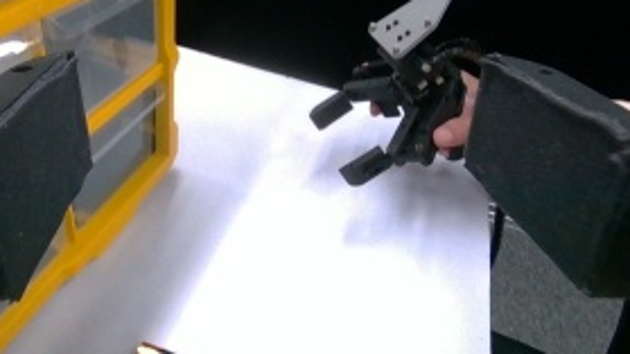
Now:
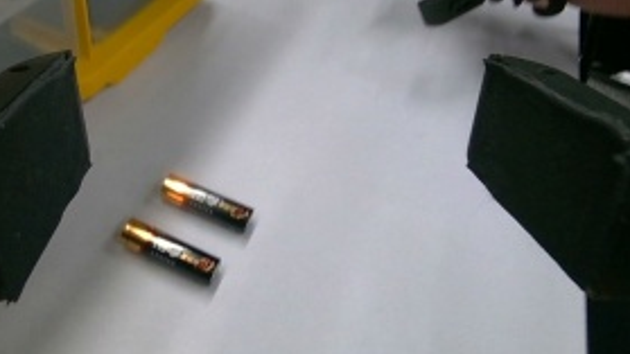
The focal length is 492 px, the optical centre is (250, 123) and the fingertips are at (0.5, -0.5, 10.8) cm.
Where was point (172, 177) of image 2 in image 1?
[145, 344]
